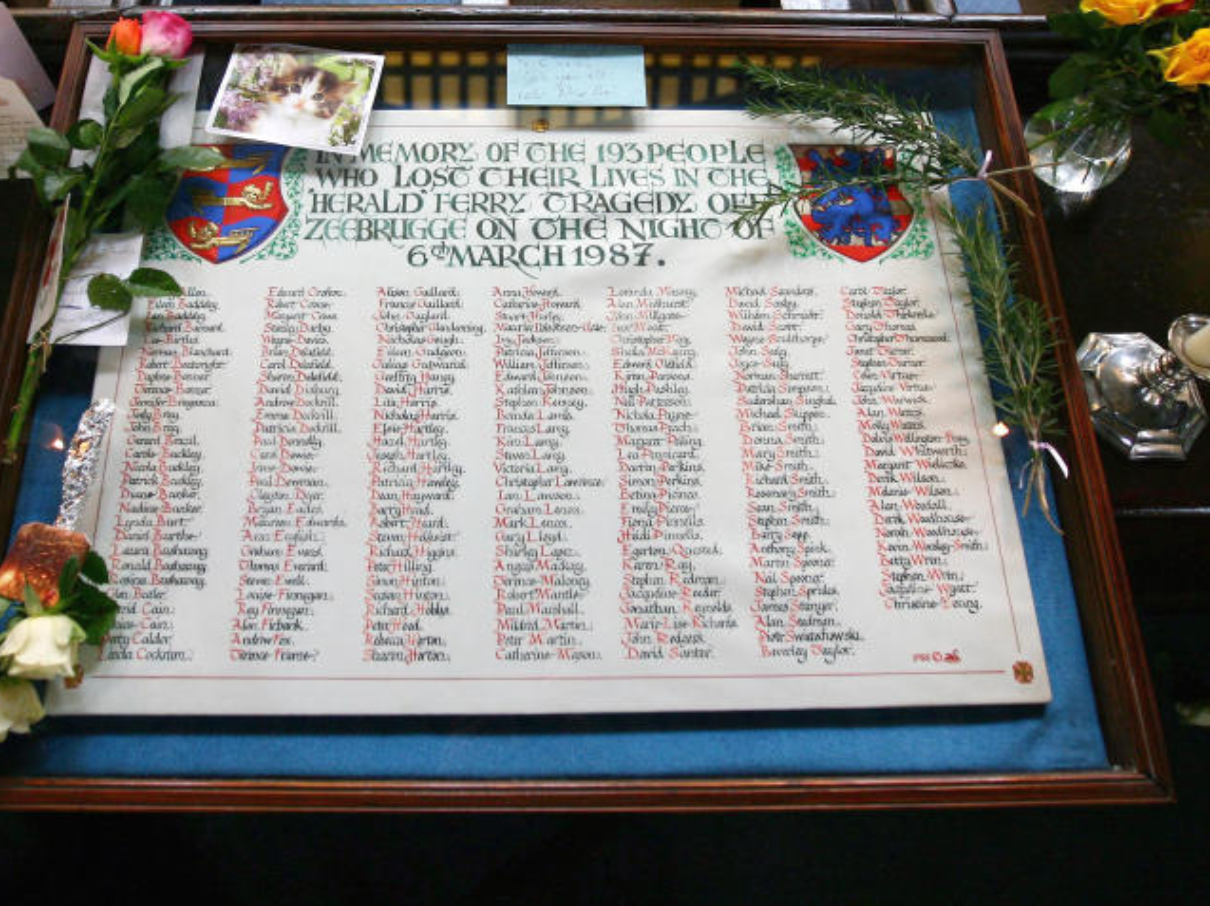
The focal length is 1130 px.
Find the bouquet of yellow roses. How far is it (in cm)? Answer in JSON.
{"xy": [1172, 21], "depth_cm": 73.6}
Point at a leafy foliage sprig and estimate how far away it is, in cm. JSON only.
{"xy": [969, 232], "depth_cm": 76.5}
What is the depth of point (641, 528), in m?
0.696
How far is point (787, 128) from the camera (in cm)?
82.8
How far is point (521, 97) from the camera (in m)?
0.824
